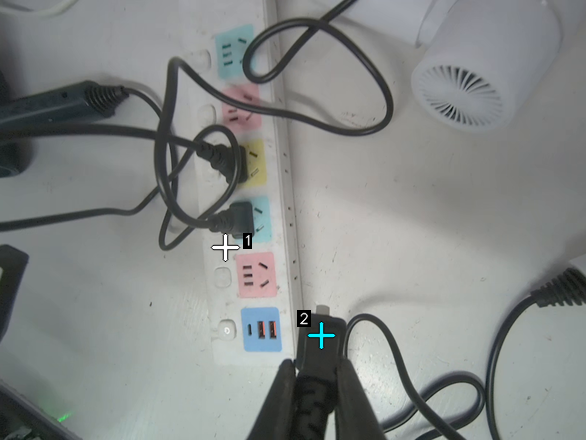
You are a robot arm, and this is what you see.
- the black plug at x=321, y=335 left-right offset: 0.2 inches right
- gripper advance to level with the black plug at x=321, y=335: 0.2 inches
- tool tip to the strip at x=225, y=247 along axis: 4.6 inches
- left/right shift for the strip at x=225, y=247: 2.6 inches left
